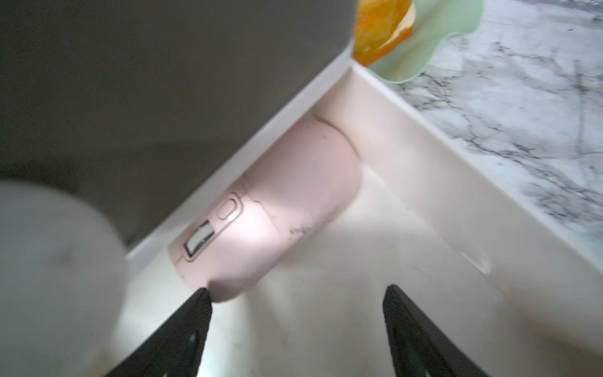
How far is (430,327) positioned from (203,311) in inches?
3.29

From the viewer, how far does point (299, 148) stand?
0.099 m

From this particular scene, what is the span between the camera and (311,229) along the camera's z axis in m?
0.097

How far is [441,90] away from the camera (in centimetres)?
23.3

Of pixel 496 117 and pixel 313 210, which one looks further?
pixel 496 117

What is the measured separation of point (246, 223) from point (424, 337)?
0.237 feet

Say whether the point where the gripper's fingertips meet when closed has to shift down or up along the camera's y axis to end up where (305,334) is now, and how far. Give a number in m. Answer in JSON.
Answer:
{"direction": "down", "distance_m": 0.021}

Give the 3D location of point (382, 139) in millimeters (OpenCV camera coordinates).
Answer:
(42, -19, 99)

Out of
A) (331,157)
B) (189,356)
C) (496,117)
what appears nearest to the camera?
(189,356)

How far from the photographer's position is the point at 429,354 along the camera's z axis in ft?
0.209

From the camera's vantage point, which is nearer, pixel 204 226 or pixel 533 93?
pixel 204 226

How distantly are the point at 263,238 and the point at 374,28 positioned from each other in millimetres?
201

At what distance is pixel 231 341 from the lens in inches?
4.26

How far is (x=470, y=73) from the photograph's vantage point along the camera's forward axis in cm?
23.7

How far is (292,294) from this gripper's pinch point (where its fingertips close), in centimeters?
1.8

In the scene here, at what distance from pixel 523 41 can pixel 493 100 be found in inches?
3.61

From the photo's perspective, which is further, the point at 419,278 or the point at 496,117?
the point at 496,117

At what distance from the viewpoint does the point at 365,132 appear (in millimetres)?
105

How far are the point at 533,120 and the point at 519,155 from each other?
43mm

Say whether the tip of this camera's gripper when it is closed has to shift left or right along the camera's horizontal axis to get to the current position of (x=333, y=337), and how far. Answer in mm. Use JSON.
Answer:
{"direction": "right", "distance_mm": 19}

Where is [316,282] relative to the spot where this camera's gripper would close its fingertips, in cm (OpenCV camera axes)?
(1.2, -0.1, 1.8)

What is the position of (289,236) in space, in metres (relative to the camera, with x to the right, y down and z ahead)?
(-0.002, 0.022, 0.091)

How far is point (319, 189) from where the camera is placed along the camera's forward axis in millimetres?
97

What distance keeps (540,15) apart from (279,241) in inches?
15.99

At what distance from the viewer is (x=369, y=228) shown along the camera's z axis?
0.120 metres

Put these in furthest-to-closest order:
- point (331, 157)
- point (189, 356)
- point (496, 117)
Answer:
point (496, 117)
point (331, 157)
point (189, 356)

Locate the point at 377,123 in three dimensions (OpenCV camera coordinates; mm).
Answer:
(37, -25, 95)
